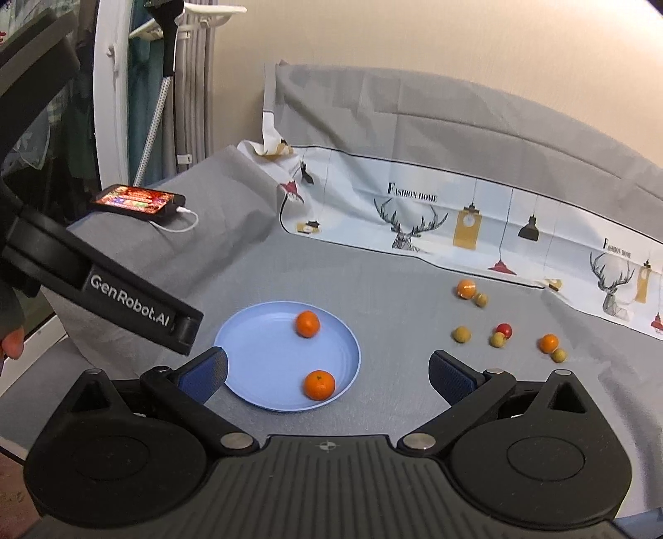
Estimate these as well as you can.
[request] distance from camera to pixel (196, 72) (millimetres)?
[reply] 826
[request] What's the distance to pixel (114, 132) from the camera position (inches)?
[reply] 33
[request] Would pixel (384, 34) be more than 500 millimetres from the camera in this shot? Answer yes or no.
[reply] Yes.
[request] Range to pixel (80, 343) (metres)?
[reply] 0.27
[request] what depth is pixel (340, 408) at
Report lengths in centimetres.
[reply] 36
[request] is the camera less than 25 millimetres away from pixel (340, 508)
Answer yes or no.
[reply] No.
